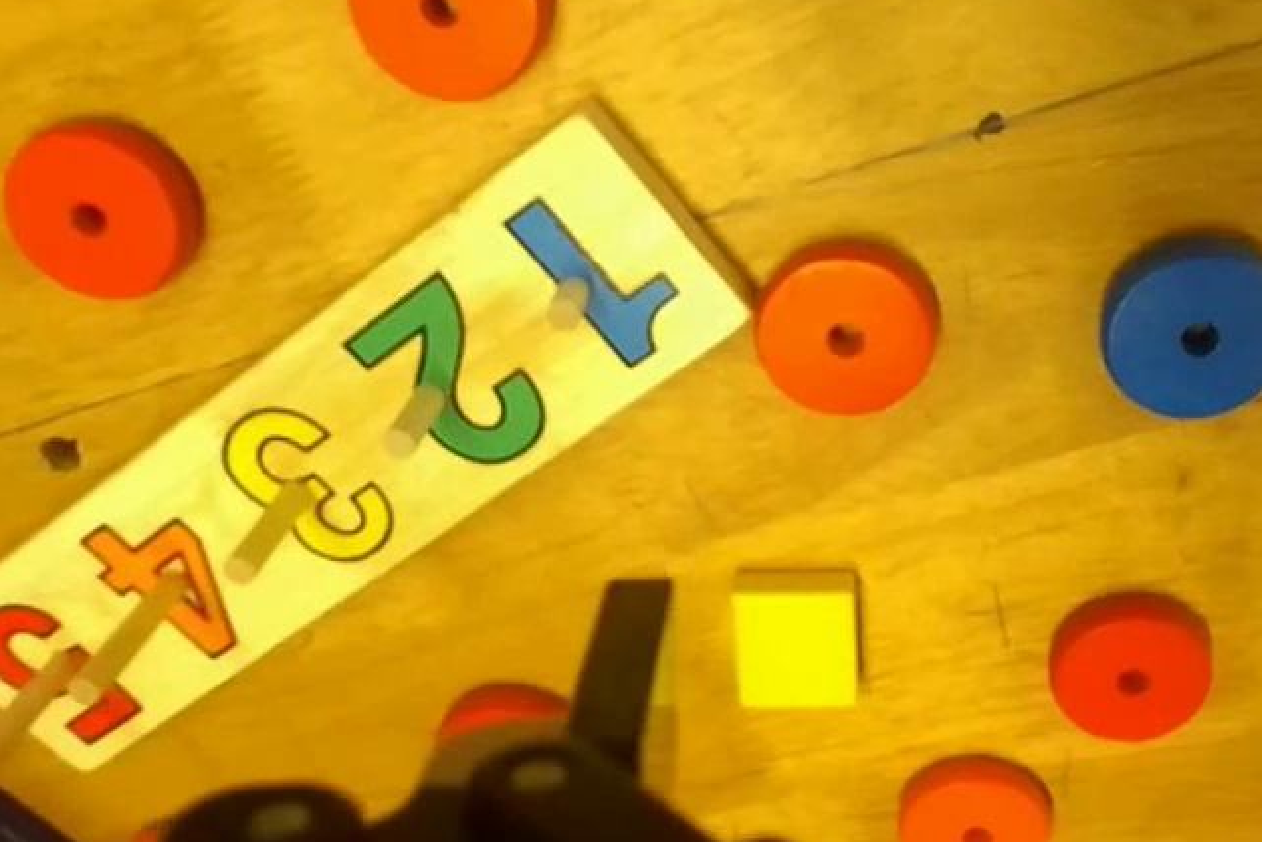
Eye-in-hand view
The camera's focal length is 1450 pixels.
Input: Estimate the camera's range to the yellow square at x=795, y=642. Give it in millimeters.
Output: around 333 mm
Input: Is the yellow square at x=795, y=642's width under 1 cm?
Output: no
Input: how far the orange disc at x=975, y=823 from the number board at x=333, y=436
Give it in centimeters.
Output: around 17.8 cm
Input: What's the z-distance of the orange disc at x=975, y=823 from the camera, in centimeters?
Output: around 35.7 cm
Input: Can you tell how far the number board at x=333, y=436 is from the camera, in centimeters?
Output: around 31.3 cm
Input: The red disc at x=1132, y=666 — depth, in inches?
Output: around 13.0 in
